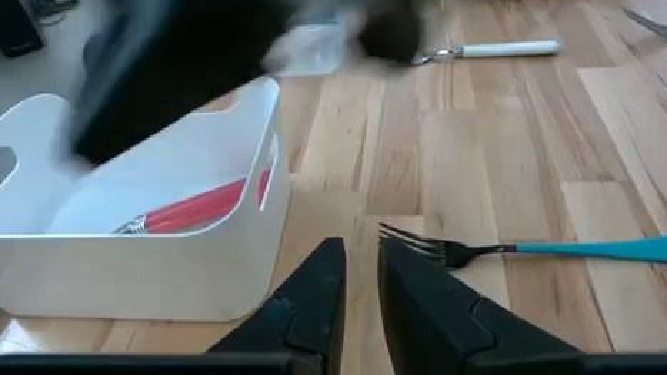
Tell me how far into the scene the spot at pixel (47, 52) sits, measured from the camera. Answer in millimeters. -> 2923
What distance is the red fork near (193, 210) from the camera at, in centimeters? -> 32.0
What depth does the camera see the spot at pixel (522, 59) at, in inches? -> 16.7
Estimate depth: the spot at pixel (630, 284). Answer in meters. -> 0.245
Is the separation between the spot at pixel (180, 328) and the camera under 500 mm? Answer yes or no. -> yes
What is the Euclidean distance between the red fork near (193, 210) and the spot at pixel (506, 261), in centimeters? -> 20.5
